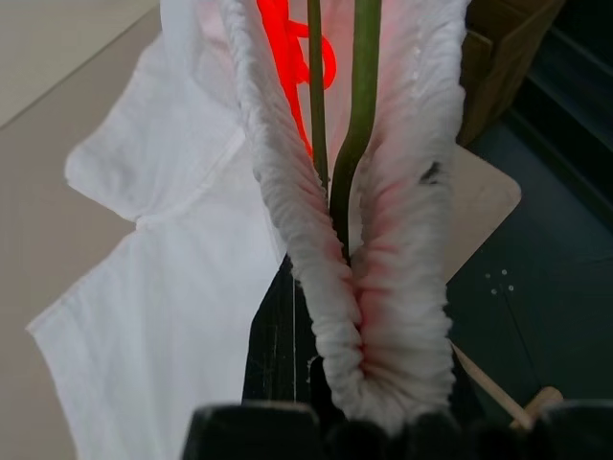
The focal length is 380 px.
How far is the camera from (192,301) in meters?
0.255

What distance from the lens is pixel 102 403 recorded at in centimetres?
25.4

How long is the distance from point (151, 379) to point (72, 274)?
119mm

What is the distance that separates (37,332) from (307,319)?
0.978 feet

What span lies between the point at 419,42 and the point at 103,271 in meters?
0.292

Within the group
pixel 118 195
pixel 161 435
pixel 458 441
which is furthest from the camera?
pixel 118 195

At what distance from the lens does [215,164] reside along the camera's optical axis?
28.1cm

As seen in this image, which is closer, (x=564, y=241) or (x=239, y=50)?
(x=239, y=50)

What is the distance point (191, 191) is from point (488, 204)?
214 mm

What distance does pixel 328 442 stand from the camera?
0.171 ft

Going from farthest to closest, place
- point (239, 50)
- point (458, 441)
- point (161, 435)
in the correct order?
point (161, 435) → point (239, 50) → point (458, 441)

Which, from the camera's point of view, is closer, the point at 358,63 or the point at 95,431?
the point at 358,63

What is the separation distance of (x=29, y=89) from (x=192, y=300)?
0.324 m

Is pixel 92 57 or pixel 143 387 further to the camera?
pixel 92 57

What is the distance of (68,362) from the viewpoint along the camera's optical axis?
266mm

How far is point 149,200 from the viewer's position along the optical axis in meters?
0.312

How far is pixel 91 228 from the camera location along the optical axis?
12.29 inches

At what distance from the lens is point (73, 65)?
40.3 centimetres

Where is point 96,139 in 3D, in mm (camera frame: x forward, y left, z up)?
(348, 191, 82)

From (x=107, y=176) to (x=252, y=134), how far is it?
0.993 ft

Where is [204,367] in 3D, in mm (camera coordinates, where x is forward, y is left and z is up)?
(238, 62, -88)

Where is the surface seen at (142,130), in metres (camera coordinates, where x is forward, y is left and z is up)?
(0.345, 0.147, 0.089)

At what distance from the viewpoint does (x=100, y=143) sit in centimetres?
34.6
